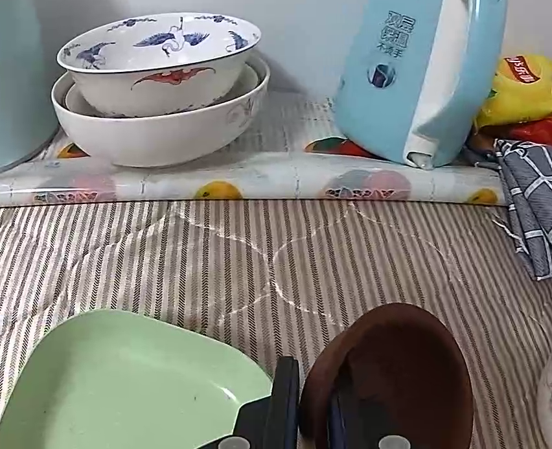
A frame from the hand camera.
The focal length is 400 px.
(1) How far off is the striped quilt at x=122, y=258 from whoever took this picture? Answer in cm. A rough figure will do. Say it as you would aloud.
Solution: Twenty-eight centimetres
(2) How much more distant than the green plates at x=109, y=401 is the blue kettle at x=420, y=64? Answer in cm. A rough figure will do. Say it as you would aloud.
Solution: Eleven centimetres
(3) Estimate the distance that separates the dark brown bowl at x=401, y=388 and the striped quilt at x=122, y=258. Answer in cm. A rough figure will do. Say it as you would aloud.
Solution: Twenty-two centimetres
(4) How far is the spot at x=15, y=273 from where the picture was taken? Answer in cm. A rough figure will do. Say it as you would aloud.
Solution: Twenty-six centimetres
